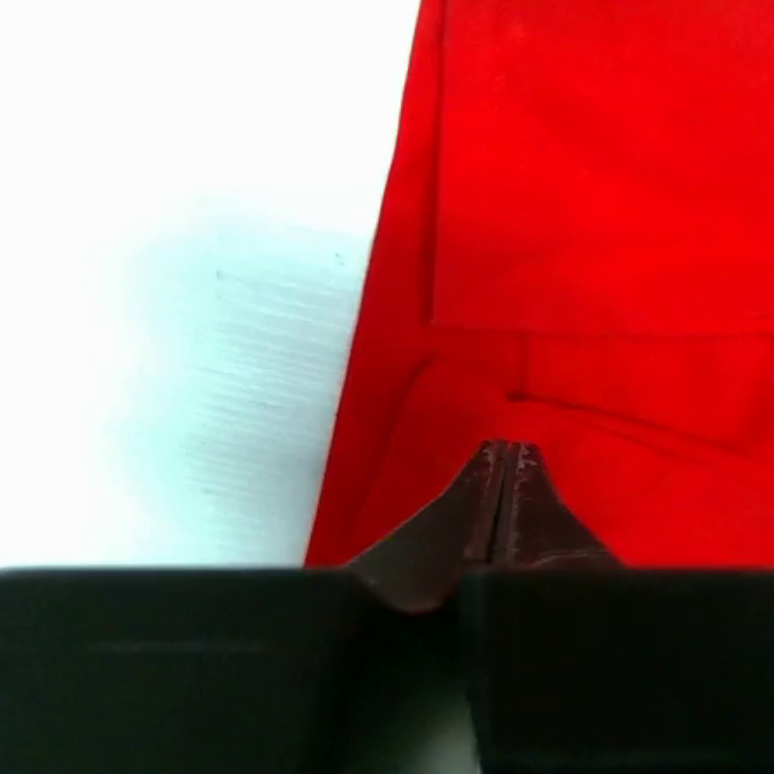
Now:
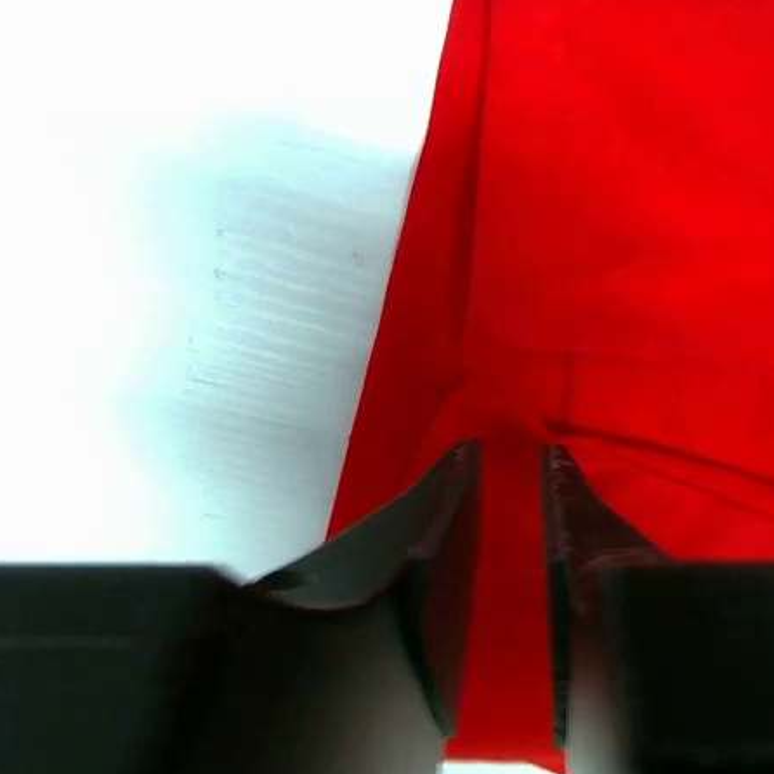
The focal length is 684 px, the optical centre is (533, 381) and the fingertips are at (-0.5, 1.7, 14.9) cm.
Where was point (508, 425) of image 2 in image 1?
[473, 398]
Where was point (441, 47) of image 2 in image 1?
[403, 87]
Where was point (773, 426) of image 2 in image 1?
[701, 389]
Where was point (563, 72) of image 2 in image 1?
[504, 99]
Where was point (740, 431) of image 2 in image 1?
[673, 394]
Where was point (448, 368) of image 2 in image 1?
[419, 350]
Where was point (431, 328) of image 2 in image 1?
[403, 317]
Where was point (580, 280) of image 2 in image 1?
[529, 268]
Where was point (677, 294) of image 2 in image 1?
[612, 276]
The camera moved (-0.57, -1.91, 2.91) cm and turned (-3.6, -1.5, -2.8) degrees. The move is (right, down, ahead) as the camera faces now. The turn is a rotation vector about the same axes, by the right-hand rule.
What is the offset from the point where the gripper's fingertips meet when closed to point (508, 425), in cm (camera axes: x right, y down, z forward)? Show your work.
Same point in image 1: (473, 398)
Lens distortion: small
Without the rotation = (473, 398) rotated by (3.6, 1.5, 2.8) degrees = (491, 353)
Disparity in y = 353 - 425 = -72 px
Pixels from centre = 353 - 381 = -28 px
Depth = (focal length · move down - pixels from centre · move ahead) / disparity = (684 · (-1.91) - (-28) · 2.91) / (-72) = (-1306.44 - (-81.48)) / (-72) = -1224.96 / (-72) = 17.0 cm
Right of the camera = (x - centre x) · depth / focal length = (508 - 533) · 17.0 / 684 = -0.6 cm
Down from the camera = (y - centre y) · depth / focal length = (425 - 381) · 17.0 / 684 = 1.1 cm
From the fingertips = (right, down, depth) - fingertips = (-0.6, 1.1, 17.0) - (-0.5, 1.7, 14.9) = (-0.1, -0.6, 2.1) cm
If I closed now, would that point be between the fingertips? no
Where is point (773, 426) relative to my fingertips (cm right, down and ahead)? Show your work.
Same point in image 1: (701, 389)
Lens distortion: small
Without the rotation = (701, 389) rotated by (3.6, 1.5, 2.8) degrees = (721, 355)
Disparity in y = 355 - 426 = -71 px
Pixels from centre = 355 - 381 = -26 px
Depth = (focal length · move down - pixels from centre · move ahead) / disparity = (684 · (-1.91) - (-26) · 2.91) / (-71) = (-1306.44 - (-75.66)) / (-71) = -1230.78 / (-71) = 17.3 cm
Right of the camera = (x - centre x) · depth / focal length = (773 - 533) · 17.3 / 684 = 6.1 cm
Down from the camera = (y - centre y) · depth / focal length = (426 - 381) · 17.3 / 684 = 1.1 cm
From the fingertips = (right, down, depth) - fingertips = (6.1, 1.1, 17.3) - (-0.5, 1.7, 14.9) = (6.6, -0.6, 2.4) cm
If I closed now, would that point be between the fingertips? no
